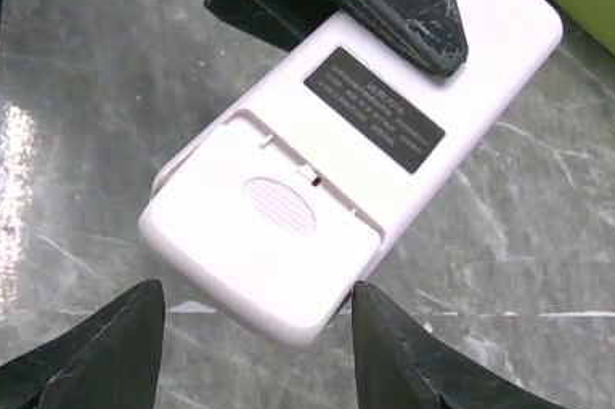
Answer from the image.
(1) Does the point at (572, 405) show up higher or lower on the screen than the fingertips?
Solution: Lower.
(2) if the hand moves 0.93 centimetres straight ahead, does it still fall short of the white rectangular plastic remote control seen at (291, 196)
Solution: Yes.
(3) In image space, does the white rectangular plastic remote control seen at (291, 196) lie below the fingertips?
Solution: No.
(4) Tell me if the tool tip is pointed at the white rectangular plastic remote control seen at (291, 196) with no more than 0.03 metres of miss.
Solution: Yes.
